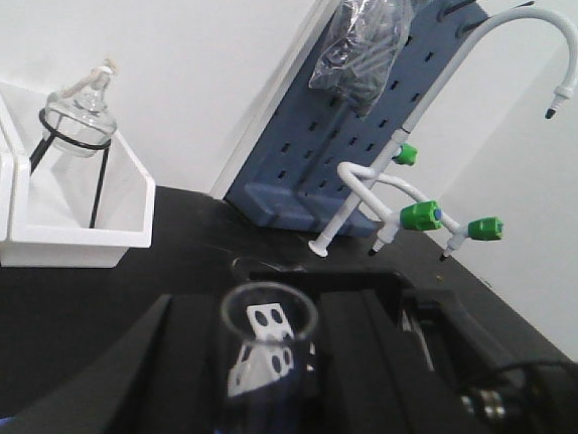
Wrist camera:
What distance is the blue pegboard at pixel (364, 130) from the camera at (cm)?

104.5 cm

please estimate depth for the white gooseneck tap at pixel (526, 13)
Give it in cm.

78.3 cm

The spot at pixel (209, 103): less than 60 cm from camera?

No

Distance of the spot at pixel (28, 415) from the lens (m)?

0.067 m

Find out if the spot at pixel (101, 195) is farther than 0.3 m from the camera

Yes

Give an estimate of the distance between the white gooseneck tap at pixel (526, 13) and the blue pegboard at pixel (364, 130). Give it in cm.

36.3 cm

